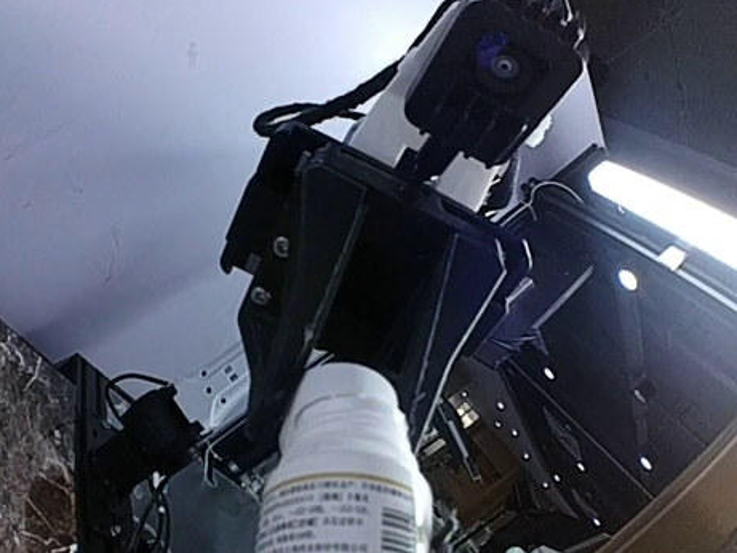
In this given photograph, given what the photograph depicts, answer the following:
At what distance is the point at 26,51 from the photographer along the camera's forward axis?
20.21 inches

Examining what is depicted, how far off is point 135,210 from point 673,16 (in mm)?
2828

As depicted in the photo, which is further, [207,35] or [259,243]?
[207,35]

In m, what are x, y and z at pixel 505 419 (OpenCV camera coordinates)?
(1.556, 1.589, 5.898)

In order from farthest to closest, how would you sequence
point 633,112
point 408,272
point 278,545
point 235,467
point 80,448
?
point 633,112 → point 235,467 → point 80,448 → point 408,272 → point 278,545

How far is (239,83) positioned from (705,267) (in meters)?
0.63

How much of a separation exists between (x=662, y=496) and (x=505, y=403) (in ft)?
12.26

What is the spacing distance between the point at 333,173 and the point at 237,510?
2.693 feet

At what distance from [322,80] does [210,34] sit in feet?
0.53

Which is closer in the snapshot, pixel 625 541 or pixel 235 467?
pixel 235 467

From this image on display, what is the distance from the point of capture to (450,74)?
14.1 centimetres

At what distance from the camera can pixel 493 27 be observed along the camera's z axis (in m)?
0.13

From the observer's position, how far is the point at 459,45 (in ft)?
0.44

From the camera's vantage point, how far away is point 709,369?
11.351 feet

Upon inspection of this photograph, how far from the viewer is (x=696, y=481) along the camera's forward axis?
7.167 feet

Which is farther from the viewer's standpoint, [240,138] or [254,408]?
[240,138]

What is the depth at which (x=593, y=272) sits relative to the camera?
804 millimetres

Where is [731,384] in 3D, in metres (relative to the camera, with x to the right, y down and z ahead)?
(2.570, 0.733, 3.246)

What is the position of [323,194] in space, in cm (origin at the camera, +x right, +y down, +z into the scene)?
(-1.3, -2.5, 16.2)

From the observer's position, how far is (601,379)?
14.621 feet

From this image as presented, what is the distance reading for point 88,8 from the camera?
52.7 centimetres

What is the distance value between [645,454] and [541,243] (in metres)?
4.24

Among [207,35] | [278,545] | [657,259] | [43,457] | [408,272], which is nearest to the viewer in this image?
[278,545]
